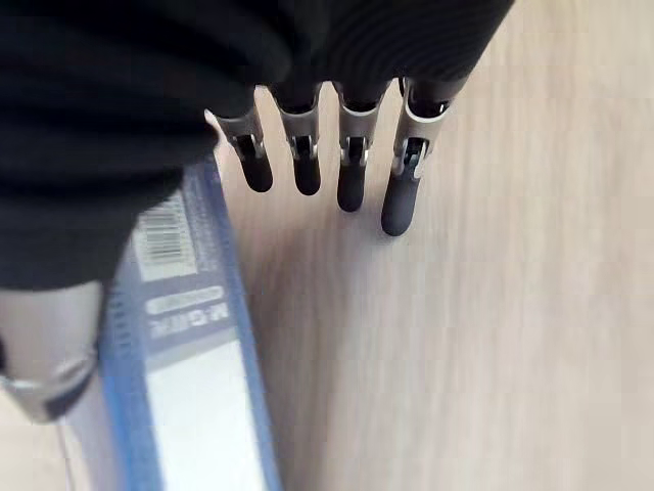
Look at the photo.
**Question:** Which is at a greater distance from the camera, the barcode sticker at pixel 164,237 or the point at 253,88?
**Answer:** The barcode sticker at pixel 164,237

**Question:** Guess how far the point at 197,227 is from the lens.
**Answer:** 0.089 meters

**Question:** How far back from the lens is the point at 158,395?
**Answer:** 0.077 meters

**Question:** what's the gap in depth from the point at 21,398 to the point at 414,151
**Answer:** 0.043 meters

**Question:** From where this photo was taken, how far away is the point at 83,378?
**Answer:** 0.073 meters

